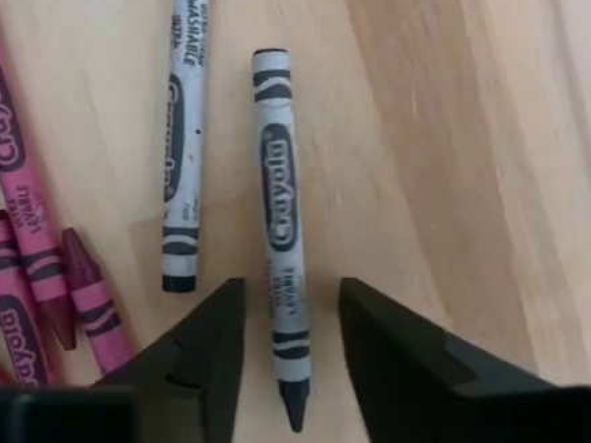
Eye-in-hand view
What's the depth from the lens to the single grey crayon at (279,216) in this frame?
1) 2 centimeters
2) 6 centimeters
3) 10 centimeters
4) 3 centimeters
3) 10 centimeters
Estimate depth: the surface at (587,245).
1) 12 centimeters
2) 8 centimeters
1) 12 centimeters
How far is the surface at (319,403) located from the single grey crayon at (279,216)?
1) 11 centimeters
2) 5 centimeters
2) 5 centimeters
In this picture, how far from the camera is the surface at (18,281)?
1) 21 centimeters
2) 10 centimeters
2) 10 centimeters
